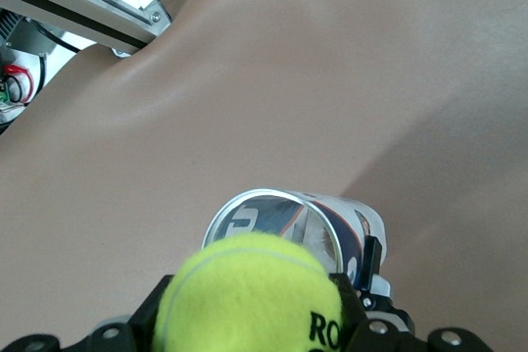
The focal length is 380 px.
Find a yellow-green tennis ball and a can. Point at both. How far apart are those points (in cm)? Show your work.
Yellow-green tennis ball: pixel (251, 308), depth ≈ 11.1 cm
Can: pixel (331, 226), depth ≈ 19.4 cm
Gap in the image plane ≈ 3.5 cm
Depth gap = 19.4 − 11.1 = 8.3 cm
Straight-line distance = √(gap in the image plane² + depth gap²) = √(3.5² + 8.3²) = 9.0 cm
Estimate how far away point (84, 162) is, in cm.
46.1
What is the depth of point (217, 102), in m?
0.414
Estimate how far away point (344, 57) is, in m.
0.378
